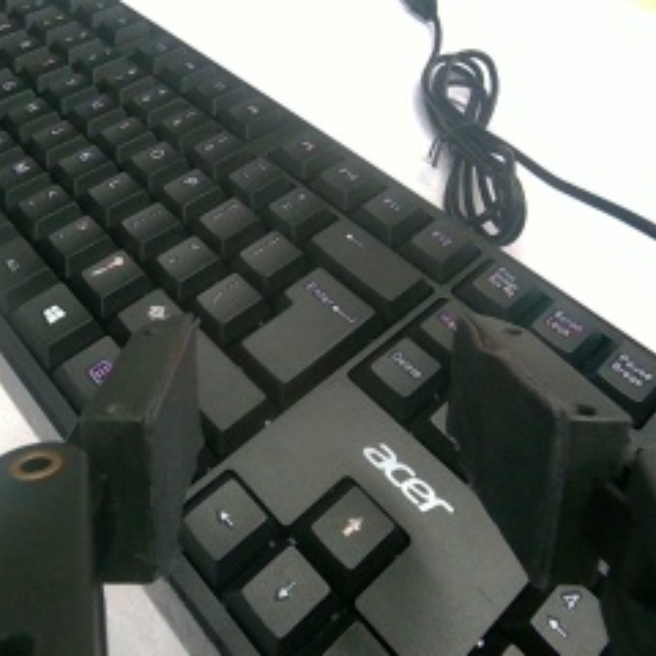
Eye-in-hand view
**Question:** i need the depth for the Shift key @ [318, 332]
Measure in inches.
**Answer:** I'd say 6.0in.

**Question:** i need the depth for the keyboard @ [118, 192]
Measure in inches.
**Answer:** I'd say 7.3in.

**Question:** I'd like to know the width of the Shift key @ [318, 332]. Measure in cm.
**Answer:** The Shift key @ [318, 332]: about 1.9cm.

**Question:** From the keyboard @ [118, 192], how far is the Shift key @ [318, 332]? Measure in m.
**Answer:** Looks like 0.080m.

